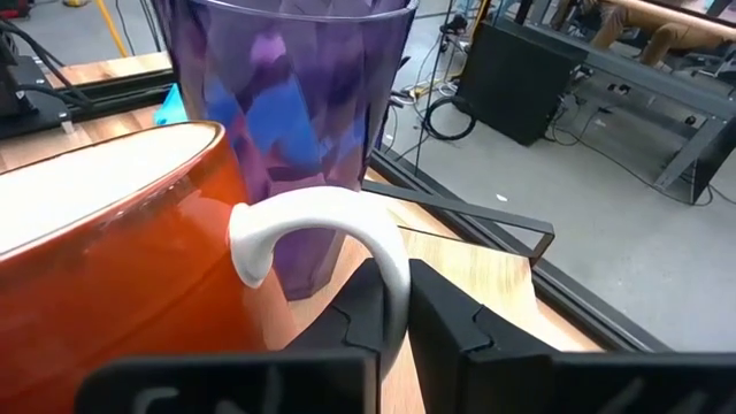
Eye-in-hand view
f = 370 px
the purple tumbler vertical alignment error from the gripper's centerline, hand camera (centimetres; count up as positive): 5.7
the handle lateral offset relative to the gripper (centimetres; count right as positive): -2.0
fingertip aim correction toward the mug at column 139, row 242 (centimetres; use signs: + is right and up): -5.7, 2.3
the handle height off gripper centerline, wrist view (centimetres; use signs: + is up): 2.5
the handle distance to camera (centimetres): 8.9
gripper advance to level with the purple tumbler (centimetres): 1.7
